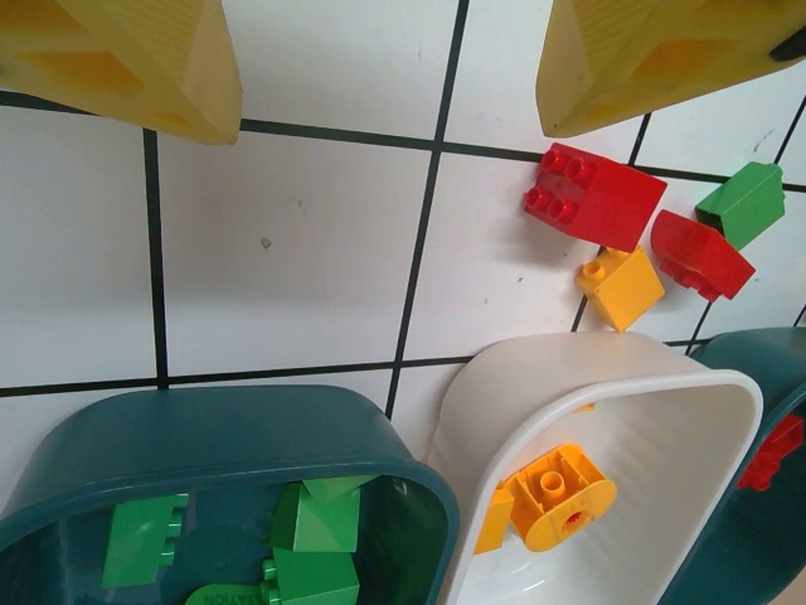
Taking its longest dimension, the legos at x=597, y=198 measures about 48 millimeters.
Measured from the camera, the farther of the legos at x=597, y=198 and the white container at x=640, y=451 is the white container.
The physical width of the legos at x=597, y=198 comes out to 31 millimeters.
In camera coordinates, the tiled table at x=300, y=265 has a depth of 193 millimeters.
